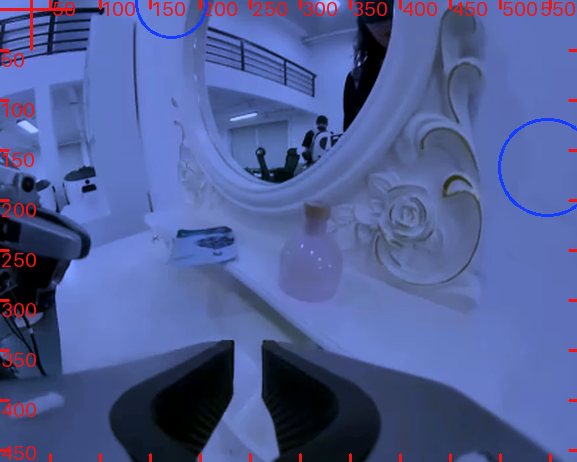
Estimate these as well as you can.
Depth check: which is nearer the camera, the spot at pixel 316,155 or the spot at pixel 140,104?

the spot at pixel 316,155

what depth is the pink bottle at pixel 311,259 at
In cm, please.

around 21.8 cm

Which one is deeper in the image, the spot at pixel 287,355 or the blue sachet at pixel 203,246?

the blue sachet at pixel 203,246

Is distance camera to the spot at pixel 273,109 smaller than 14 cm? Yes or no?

no

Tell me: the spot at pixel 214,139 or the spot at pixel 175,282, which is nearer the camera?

the spot at pixel 175,282

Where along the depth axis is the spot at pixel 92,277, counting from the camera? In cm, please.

around 33.3 cm

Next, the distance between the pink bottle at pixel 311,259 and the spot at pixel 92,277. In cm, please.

around 52.0 cm

